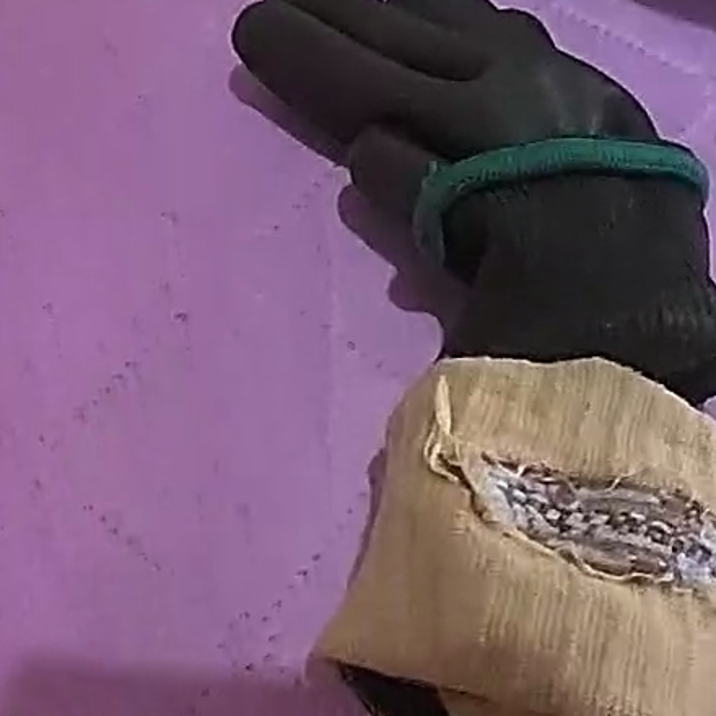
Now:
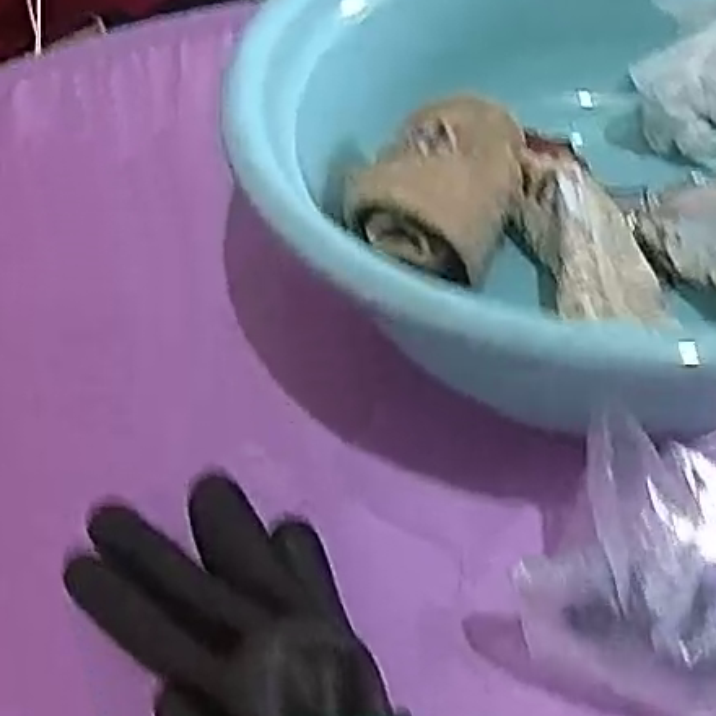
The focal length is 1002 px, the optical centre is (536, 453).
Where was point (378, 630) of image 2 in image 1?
hidden
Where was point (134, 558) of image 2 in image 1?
[332, 11]
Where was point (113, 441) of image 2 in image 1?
out of view
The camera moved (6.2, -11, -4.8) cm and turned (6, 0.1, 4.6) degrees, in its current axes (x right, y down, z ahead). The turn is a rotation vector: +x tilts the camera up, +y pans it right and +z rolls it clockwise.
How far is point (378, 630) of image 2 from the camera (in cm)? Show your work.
Same point in image 1: hidden, so can't triangulate
Depth by eye ≈ 29.7 cm
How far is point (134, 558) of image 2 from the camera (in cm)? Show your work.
Same point in image 1: (332, 11)
Lens distortion: too large to triangulate
Depth by eye ≈ 27.8 cm
